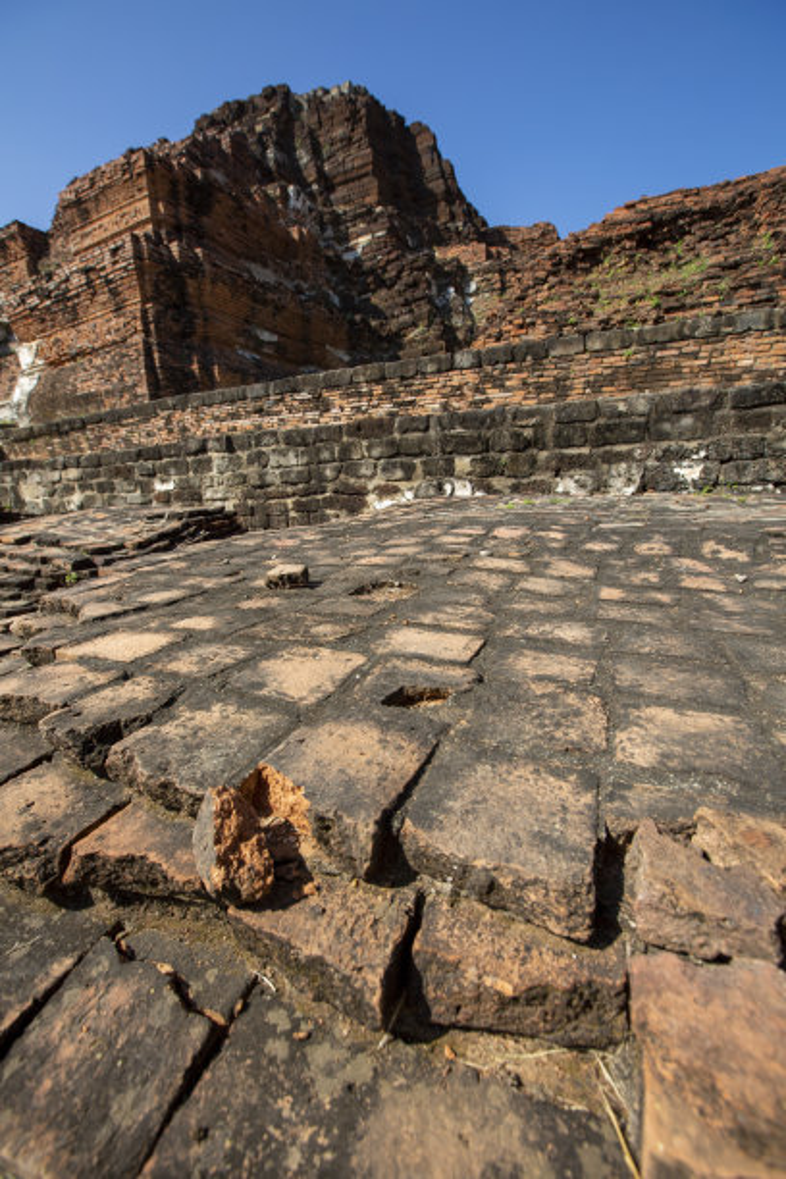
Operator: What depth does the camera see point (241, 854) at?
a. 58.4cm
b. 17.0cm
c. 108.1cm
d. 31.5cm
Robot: a. 58.4cm
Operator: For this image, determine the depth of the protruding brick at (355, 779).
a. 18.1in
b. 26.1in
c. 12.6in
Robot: b. 26.1in
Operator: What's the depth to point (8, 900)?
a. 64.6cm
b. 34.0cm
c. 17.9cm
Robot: a. 64.6cm
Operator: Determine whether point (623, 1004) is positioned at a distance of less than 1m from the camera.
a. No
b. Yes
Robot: b. Yes
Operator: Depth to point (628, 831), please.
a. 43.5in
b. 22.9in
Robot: b. 22.9in
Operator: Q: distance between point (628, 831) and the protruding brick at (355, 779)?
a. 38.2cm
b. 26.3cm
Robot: b. 26.3cm
